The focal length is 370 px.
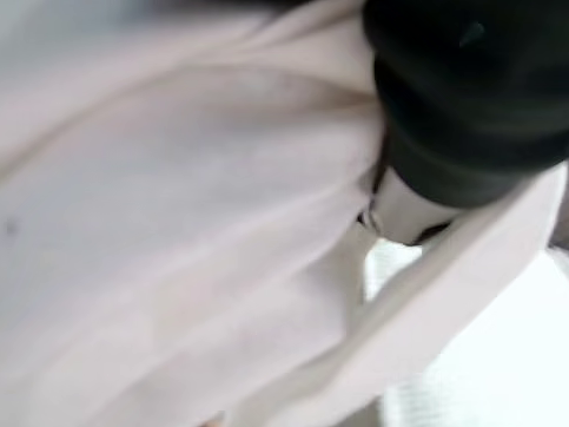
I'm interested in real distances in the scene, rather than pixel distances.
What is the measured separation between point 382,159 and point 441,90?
3.6 cm

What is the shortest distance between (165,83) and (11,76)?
31mm

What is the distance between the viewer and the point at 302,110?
9.9cm

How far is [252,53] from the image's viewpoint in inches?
3.58

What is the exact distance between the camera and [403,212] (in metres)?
0.111

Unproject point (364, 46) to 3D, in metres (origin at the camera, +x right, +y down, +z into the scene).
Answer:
(0.019, -0.039, 0.087)

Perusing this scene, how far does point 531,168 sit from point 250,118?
2.71 inches

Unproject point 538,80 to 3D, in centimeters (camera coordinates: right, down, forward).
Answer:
(4.6, -2.4, 6.4)

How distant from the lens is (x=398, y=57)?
0.247 feet

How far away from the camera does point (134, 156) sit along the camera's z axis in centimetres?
9.6

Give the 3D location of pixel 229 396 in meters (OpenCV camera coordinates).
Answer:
(-0.017, 0.059, 0.119)

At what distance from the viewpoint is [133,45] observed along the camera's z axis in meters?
0.088

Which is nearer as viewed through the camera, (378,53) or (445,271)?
(378,53)

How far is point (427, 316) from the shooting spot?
4.62 inches

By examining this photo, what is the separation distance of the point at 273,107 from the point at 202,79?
1.9 centimetres

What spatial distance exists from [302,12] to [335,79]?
0.017 meters

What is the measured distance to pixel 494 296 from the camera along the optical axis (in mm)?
120

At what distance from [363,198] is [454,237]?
30mm

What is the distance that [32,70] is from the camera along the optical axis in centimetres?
8.7
